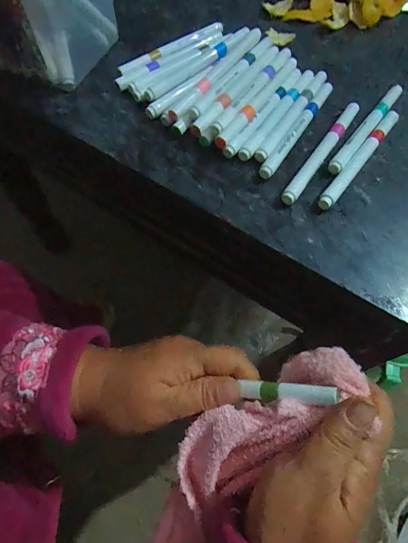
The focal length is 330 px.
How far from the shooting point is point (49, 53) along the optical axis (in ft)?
0.946

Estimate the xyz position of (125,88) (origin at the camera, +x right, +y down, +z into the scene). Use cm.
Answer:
(-7.5, -17.6, 31.4)

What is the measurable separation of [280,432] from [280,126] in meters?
0.253

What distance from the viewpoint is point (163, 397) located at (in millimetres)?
217

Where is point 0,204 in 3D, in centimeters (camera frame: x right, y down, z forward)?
(-60.2, -20.0, 96.9)

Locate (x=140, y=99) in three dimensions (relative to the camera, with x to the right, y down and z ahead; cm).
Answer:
(-6.0, -16.2, 30.8)

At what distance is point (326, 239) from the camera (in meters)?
0.251

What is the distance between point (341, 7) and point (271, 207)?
31.6 centimetres

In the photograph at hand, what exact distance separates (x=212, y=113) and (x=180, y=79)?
0.063 meters

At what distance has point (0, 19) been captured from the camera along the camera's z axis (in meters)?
0.276

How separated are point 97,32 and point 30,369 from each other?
332 millimetres

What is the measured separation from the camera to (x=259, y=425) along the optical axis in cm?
20.2

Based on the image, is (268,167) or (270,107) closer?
(268,167)

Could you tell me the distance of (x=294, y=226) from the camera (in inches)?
10.13

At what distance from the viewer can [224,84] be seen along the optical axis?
0.299m

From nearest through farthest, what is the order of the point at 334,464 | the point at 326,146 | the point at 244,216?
the point at 334,464
the point at 244,216
the point at 326,146

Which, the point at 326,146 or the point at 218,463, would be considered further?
the point at 326,146

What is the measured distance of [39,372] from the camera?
22.9 cm

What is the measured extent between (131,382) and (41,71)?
0.980 ft

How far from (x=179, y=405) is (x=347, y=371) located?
0.109 m

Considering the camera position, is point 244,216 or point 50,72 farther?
point 50,72

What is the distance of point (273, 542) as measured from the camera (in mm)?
166

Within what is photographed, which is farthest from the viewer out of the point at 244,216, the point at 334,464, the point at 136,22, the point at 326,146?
the point at 136,22
